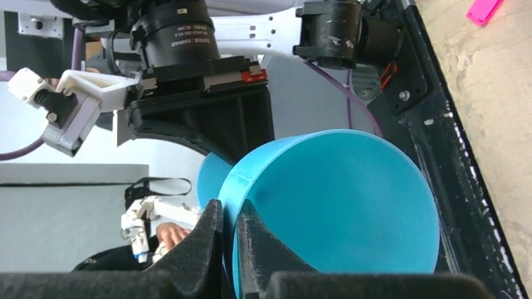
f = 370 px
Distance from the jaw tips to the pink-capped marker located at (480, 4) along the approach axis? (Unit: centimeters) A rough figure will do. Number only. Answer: 30
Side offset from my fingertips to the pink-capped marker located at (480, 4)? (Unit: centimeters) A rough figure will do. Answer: 27 right
